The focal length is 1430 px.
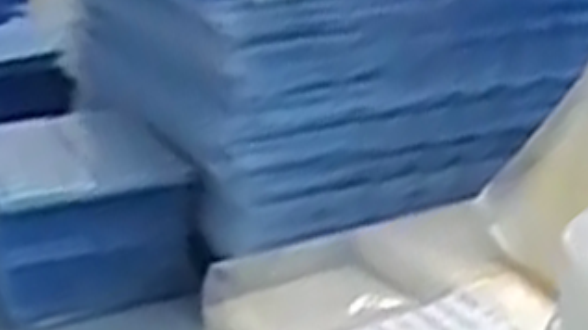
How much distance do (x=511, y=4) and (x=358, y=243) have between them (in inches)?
5.72

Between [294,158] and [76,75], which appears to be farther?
[76,75]

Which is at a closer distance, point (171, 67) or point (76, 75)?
point (171, 67)

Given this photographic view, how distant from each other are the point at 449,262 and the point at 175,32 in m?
0.18

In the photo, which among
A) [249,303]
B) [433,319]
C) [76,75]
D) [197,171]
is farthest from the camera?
[76,75]

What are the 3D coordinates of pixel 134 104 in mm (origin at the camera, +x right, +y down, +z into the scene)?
(-85, -32, 774)

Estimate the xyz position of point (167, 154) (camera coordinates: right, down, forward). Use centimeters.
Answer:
(-6.4, -0.5, 73.7)

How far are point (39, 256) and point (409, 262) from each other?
0.613 ft

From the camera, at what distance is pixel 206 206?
72.5 cm

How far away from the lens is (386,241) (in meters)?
0.69

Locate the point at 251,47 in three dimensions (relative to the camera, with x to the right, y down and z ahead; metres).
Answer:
(-0.020, -0.055, 0.672)

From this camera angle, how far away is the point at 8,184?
2.812 feet

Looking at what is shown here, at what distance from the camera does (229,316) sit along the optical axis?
0.65 metres

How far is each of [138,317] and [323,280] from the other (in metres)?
0.13

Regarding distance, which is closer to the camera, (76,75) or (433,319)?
(433,319)

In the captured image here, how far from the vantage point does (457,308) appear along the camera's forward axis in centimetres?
59.4

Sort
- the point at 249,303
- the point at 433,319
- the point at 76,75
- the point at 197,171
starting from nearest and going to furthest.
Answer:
the point at 433,319, the point at 249,303, the point at 197,171, the point at 76,75

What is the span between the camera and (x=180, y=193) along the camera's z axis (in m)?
0.73

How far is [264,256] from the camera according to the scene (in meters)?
0.68

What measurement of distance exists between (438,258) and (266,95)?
11.3cm

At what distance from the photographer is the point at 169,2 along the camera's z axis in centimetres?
73.1

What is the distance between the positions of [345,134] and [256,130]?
49 mm

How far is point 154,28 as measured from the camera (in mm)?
754
